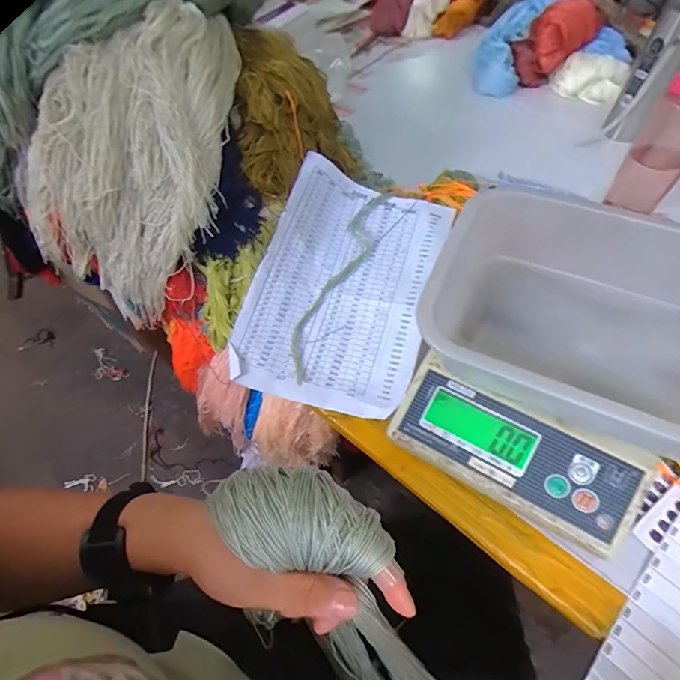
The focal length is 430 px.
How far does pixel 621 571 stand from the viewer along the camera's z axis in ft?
1.181

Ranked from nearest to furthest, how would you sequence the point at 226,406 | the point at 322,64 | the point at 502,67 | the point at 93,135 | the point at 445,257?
the point at 445,257
the point at 93,135
the point at 226,406
the point at 502,67
the point at 322,64

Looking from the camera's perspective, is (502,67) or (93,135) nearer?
(93,135)

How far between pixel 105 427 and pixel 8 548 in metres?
0.966

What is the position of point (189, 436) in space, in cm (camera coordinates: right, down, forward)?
(-40.8, 26.2, 111.6)

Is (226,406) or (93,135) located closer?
(93,135)

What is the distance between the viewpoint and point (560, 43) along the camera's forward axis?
30.60 inches

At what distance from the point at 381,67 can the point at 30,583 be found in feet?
3.301

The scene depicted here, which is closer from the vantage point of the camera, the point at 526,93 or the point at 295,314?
the point at 295,314

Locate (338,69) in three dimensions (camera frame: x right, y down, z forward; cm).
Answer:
(-0.6, -54.5, 88.1)

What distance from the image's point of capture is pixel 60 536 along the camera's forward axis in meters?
0.316

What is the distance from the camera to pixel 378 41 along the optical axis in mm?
965

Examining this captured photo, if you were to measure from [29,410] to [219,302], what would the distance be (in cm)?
101.4

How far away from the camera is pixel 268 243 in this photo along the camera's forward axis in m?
0.499

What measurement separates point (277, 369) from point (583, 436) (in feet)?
0.973

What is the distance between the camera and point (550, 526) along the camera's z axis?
0.363 metres

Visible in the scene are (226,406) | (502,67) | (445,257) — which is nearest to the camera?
(445,257)

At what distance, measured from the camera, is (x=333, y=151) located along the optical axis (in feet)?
1.815

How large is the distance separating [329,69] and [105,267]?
2.106 feet

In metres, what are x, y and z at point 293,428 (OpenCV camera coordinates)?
(-0.074, 0.140, 0.661)

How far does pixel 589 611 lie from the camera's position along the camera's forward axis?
1.133 feet

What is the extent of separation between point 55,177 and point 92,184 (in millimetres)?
45

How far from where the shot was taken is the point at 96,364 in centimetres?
123.7
